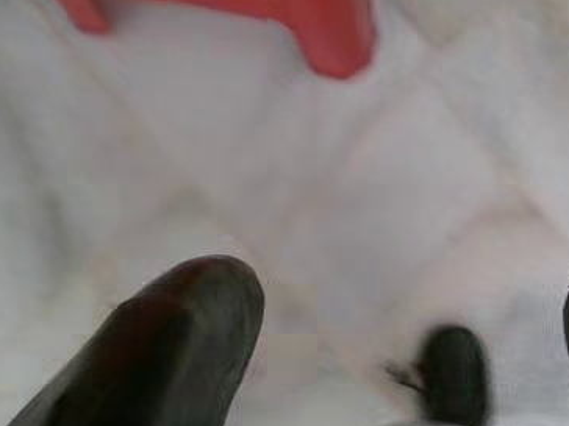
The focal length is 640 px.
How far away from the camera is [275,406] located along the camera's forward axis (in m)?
0.65

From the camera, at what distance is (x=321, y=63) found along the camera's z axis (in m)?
0.63

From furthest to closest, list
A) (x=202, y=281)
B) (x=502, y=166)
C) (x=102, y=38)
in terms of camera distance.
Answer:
1. (x=102, y=38)
2. (x=502, y=166)
3. (x=202, y=281)

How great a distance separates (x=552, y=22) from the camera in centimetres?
63.8

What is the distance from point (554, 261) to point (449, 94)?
20.5cm

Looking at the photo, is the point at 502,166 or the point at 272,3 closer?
the point at 272,3

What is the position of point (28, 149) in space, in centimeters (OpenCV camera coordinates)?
(-28.8, -7.2, 76.2)

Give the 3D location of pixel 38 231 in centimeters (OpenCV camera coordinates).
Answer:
(-27.4, 2.2, 74.7)

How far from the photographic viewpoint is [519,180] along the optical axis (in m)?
0.63

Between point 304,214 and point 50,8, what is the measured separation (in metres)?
0.37

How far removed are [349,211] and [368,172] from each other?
46 mm

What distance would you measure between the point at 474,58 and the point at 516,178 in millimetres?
134

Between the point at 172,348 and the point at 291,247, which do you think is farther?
the point at 291,247

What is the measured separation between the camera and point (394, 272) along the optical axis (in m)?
0.64

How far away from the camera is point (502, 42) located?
25.40 inches

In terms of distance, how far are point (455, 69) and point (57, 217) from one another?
1.530ft

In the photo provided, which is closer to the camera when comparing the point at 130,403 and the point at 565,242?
the point at 130,403

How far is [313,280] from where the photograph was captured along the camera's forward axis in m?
0.66

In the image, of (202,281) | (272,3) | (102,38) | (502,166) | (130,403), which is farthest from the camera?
(102,38)

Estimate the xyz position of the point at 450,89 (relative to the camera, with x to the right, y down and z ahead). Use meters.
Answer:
(0.174, -0.130, 0.650)

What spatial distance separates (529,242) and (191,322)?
603 mm

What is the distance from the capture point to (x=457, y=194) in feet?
2.10

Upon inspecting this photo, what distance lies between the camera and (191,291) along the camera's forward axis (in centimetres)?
8.5
